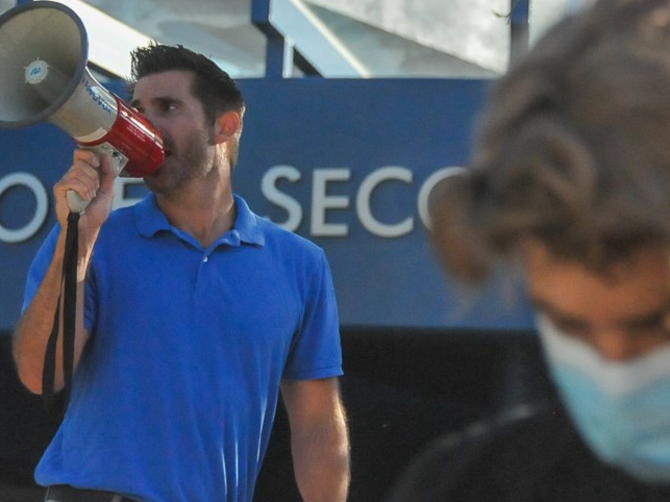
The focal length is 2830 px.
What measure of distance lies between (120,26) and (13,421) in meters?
4.79

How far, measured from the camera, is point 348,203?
1356 cm

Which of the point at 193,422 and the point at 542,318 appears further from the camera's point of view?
the point at 193,422

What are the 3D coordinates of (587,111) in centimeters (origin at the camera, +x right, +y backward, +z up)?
(19, -216, 11)

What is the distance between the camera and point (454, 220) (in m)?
2.37

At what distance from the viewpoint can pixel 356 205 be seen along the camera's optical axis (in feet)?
44.4

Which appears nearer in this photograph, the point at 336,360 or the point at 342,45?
the point at 336,360

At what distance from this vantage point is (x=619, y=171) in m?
2.13

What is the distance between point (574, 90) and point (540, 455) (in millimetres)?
685

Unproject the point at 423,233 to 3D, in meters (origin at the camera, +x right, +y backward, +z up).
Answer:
(0.42, -13.45, 0.08)

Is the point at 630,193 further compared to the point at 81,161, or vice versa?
the point at 81,161

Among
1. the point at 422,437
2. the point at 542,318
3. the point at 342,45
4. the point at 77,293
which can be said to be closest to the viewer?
the point at 542,318

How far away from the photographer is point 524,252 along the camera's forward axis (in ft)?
7.73

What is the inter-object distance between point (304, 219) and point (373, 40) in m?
1.19

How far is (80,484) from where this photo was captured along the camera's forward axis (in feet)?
20.7

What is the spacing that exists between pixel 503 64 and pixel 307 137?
2008 mm

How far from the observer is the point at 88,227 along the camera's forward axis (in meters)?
6.55

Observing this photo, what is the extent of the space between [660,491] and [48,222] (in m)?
11.6

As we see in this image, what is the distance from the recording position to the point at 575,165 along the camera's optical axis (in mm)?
2140

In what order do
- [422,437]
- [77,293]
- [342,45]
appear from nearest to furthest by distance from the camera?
[77,293] < [342,45] < [422,437]

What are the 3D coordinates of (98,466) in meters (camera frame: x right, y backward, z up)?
(-0.53, -6.34, -0.48)

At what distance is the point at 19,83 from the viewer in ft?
23.2

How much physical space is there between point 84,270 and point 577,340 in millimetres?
4022
